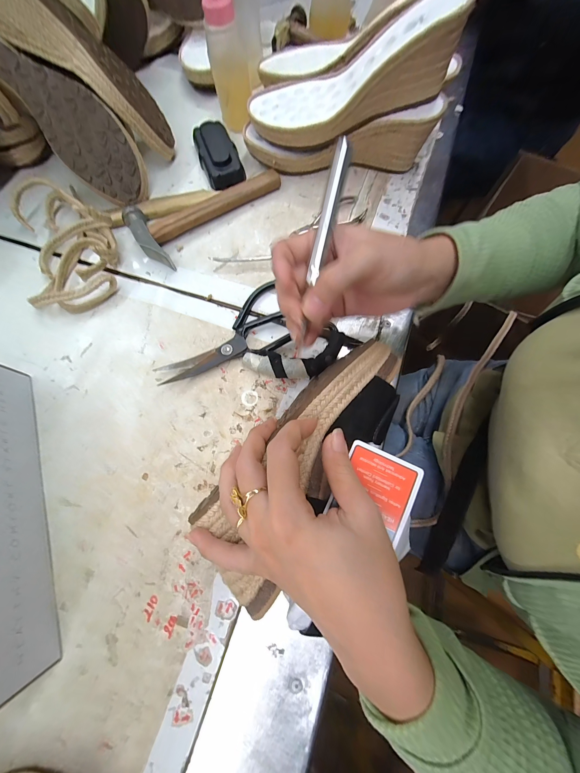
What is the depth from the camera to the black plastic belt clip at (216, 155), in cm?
36.7
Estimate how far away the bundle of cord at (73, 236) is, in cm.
32.6
